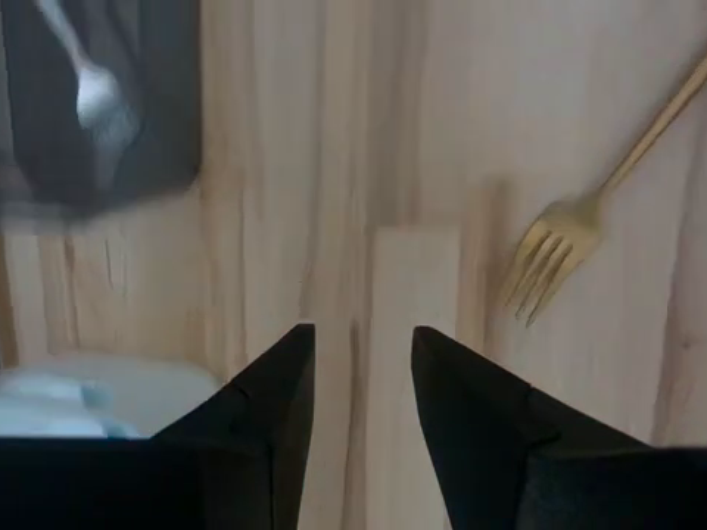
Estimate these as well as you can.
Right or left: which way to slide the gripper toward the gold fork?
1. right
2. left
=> 1
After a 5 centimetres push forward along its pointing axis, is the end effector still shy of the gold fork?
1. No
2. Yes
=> 2
